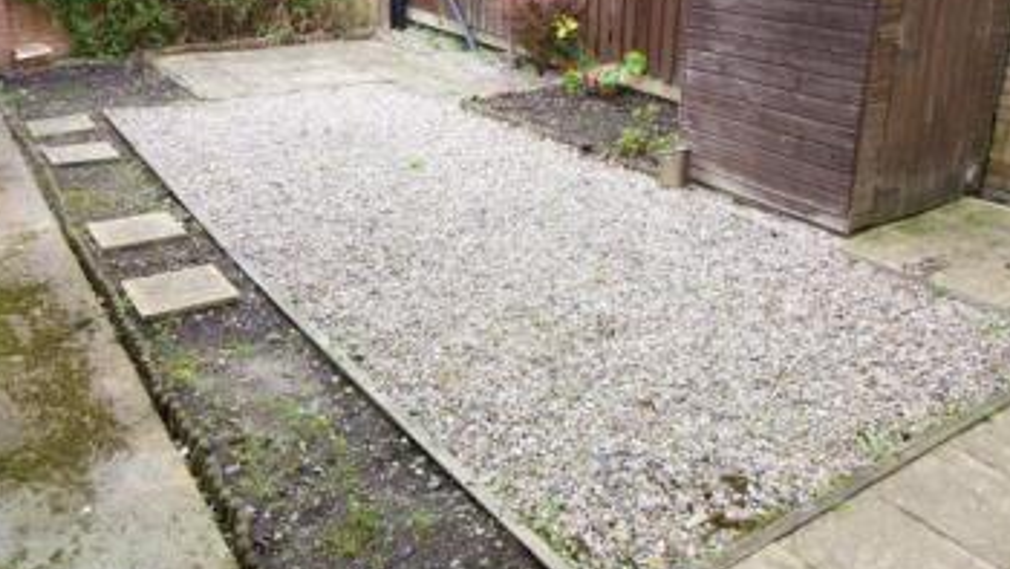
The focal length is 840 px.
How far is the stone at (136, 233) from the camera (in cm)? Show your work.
Endpoints: (90, 239), (183, 222)
Physical span ≈ 49.2 cm
Span in pixels = √((183 - 90)² + (239 - 222)²) = 95 px
Depth = focal length · physical span / span in pixels = 840 · 49.2 / 95 = 435.0 cm
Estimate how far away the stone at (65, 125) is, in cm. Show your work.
Endpoints: (27, 130), (94, 121)
Physical span ≈ 51.0 cm
Span in pixels = √((94 - 27)² + (130 - 121)²) = 68 px
Depth = focal length · physical span / span in pixels = 840 · 51.0 / 68 = 630.0 cm
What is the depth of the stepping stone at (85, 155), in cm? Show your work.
Endpoints: (43, 157), (117, 149)
Physical span ≈ 50.5 cm
Span in pixels = √((117 - 43)² + (157 - 149)²) = 74 px
Depth = focal length · physical span / span in pixels = 840 · 50.5 / 74 = 573.2 cm
